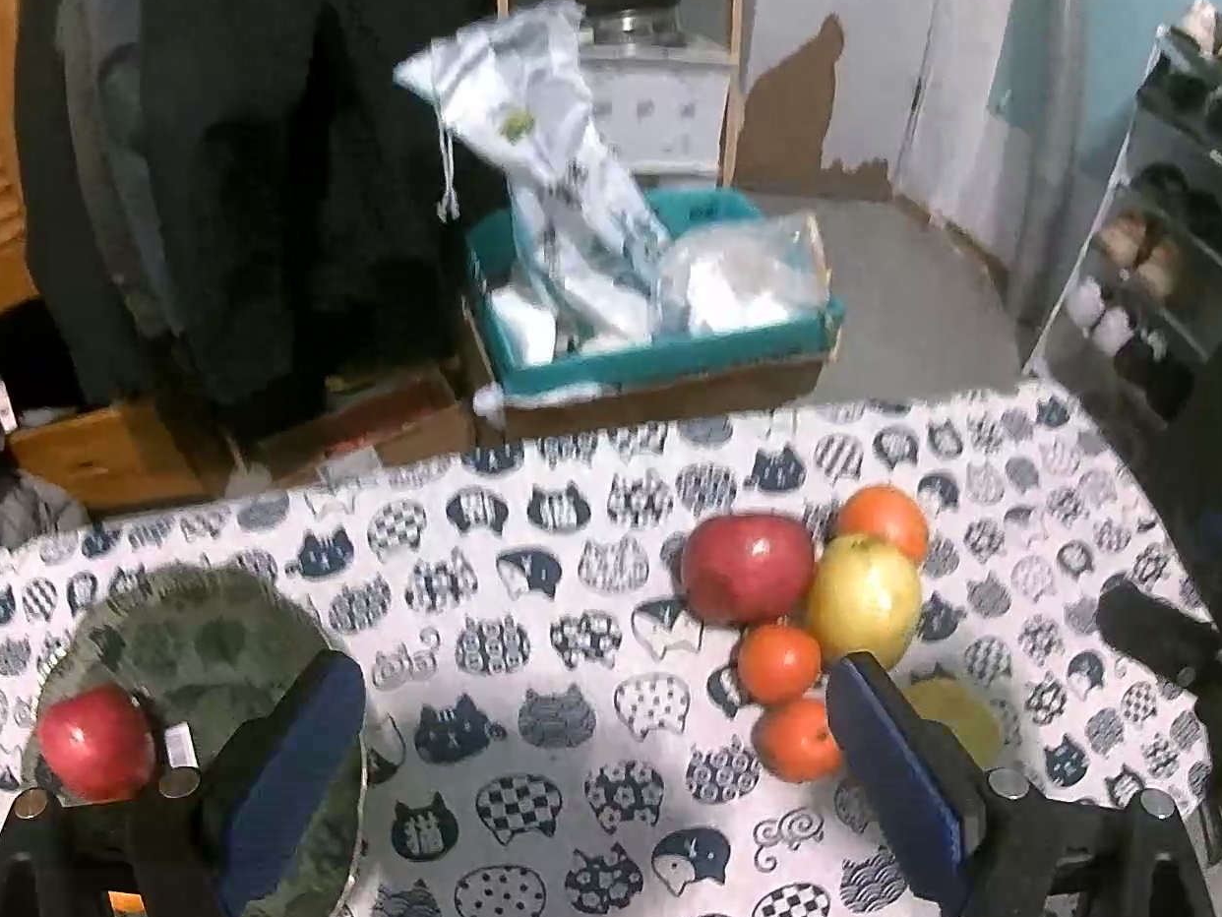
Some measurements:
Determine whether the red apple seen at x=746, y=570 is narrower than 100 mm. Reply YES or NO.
YES
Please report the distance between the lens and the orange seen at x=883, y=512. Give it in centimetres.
34 cm
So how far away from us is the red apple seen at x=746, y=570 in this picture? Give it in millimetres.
301 mm
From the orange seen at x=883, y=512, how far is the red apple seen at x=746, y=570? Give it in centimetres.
11 cm
